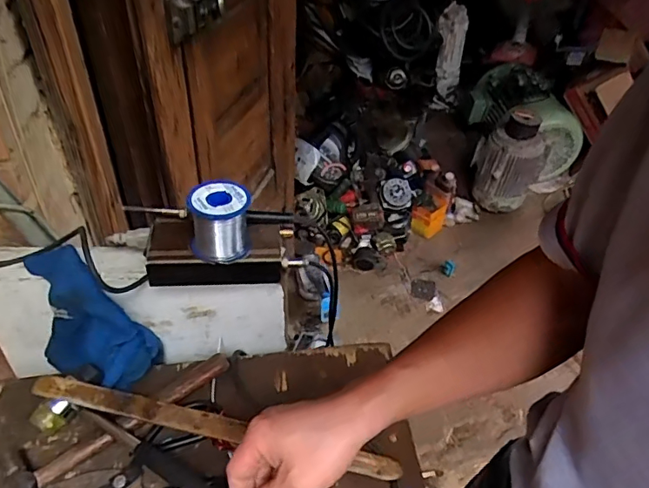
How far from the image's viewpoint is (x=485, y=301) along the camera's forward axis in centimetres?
42.1

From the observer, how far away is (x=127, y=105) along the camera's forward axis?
0.724m

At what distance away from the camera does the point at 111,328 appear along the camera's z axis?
55.9 centimetres

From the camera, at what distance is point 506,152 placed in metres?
1.478

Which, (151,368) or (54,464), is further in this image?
(151,368)

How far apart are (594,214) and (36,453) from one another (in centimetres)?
56.0

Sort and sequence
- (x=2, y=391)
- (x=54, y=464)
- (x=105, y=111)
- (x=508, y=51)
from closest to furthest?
(x=54, y=464), (x=2, y=391), (x=105, y=111), (x=508, y=51)

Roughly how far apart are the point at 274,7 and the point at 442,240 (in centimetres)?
96.0

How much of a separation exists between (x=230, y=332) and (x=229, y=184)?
0.198 meters

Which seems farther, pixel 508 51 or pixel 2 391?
pixel 508 51

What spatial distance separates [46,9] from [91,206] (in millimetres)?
300

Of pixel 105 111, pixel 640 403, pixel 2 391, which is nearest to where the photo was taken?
pixel 640 403

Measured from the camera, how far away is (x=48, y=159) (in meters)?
0.681

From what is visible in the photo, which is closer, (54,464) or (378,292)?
(54,464)

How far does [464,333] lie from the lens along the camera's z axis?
410mm

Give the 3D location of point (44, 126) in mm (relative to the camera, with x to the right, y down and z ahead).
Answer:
(-366, -153, 651)

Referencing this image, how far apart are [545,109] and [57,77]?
127.3 cm

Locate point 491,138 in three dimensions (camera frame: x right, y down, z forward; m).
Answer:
(0.501, -0.315, 1.494)

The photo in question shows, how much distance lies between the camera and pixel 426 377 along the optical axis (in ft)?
1.303

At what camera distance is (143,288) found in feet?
1.827

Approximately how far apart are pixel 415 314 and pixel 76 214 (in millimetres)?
1031

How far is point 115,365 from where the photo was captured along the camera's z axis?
0.557 m

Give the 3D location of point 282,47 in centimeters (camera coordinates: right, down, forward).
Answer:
(-8.5, -39.7, 100.4)
